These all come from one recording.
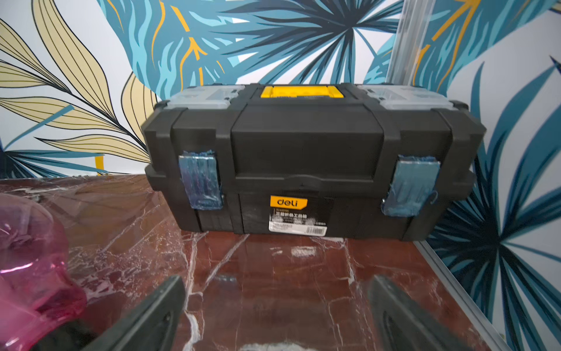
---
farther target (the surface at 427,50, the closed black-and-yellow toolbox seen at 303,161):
The surface at 427,50.
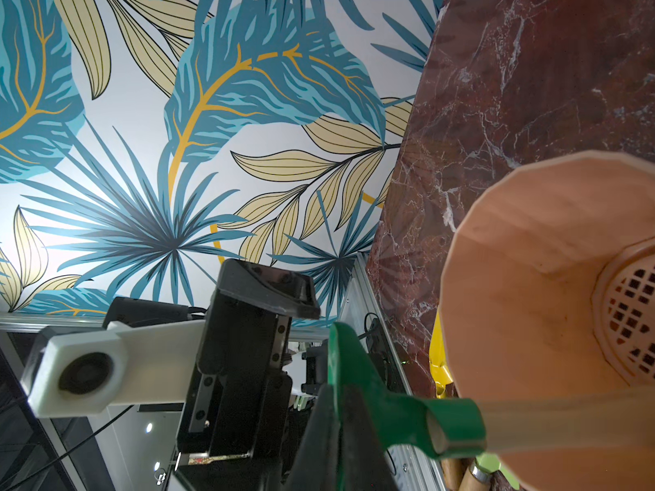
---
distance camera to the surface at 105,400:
0.151 m.
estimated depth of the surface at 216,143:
0.569 m.
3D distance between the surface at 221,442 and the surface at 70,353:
0.101 m.
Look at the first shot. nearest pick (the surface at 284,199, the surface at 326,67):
The surface at 284,199.
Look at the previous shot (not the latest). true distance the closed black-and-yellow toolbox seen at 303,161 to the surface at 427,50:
0.321 m.
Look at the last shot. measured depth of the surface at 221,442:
0.185 m.
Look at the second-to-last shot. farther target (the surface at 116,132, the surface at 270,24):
The surface at 116,132.
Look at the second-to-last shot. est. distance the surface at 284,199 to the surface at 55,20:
0.505 m.
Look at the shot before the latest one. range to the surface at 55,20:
0.351 m.
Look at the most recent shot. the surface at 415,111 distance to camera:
0.501 m.
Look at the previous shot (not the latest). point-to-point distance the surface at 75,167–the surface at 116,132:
0.153 m.
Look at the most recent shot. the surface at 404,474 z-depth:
0.428 m.
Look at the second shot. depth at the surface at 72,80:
0.488 m.
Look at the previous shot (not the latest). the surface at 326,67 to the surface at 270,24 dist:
0.134 m.
